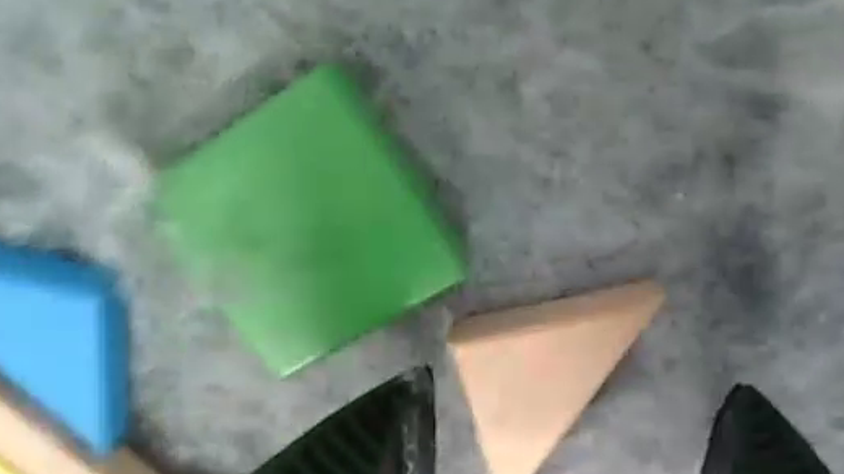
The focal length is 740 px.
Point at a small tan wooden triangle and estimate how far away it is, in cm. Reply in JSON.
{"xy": [546, 357], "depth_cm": 11.2}
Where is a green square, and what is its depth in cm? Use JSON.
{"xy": [307, 218], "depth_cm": 10.3}
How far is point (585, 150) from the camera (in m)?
0.11
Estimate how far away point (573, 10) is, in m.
0.10
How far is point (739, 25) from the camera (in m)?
0.10
